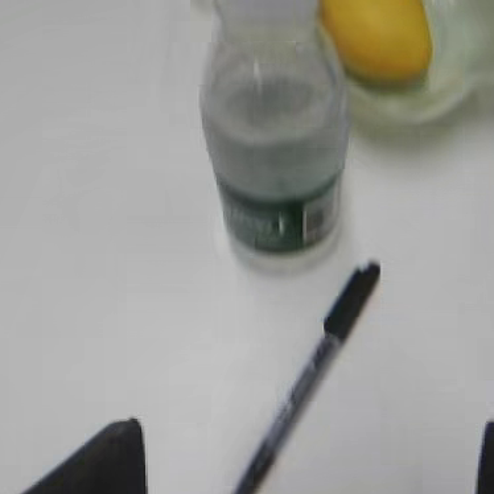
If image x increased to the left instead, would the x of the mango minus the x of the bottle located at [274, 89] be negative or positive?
negative
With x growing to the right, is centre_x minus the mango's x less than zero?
yes
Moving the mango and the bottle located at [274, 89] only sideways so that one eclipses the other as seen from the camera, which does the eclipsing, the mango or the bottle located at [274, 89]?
the bottle
